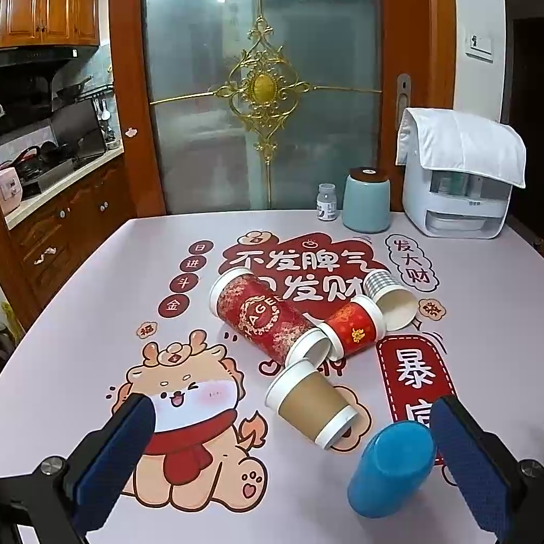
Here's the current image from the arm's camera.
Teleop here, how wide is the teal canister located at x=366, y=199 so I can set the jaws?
0.108 meters
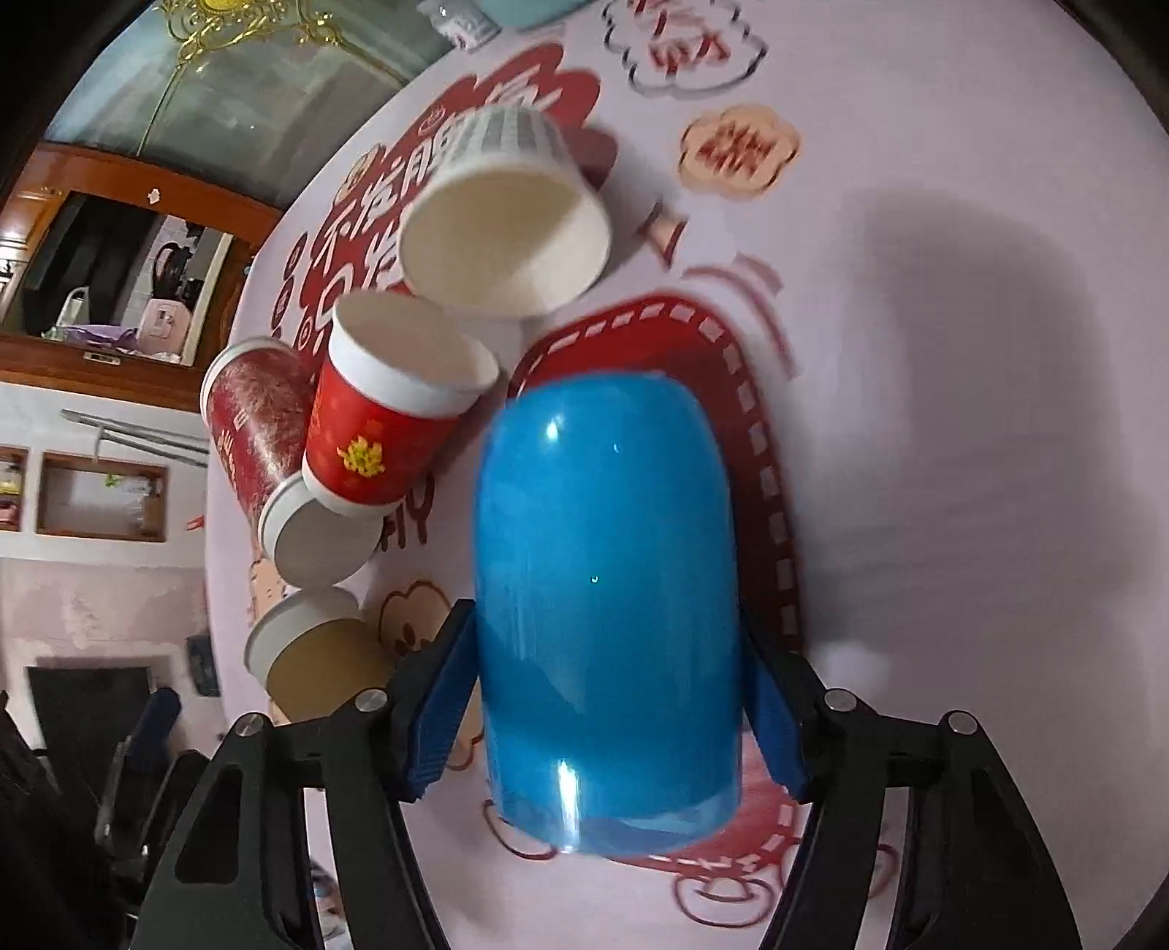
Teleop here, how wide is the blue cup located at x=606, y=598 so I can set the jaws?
0.059 meters
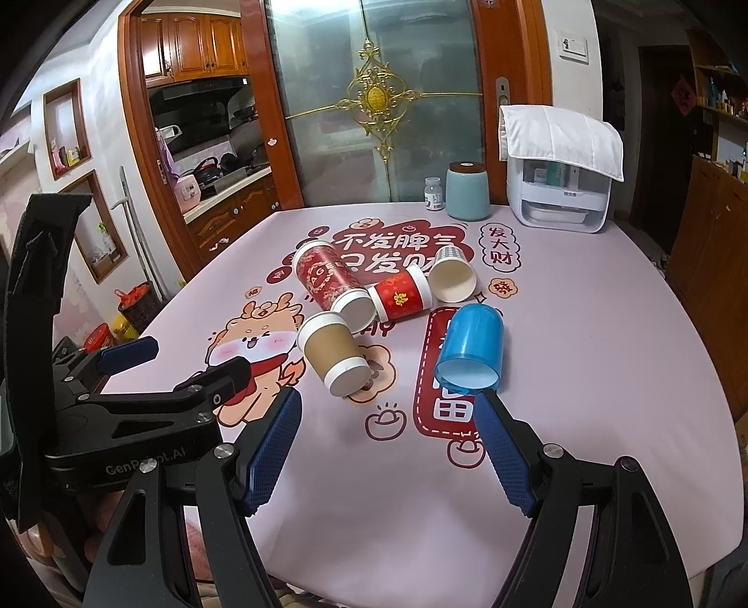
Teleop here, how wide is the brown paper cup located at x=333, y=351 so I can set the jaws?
0.060 meters
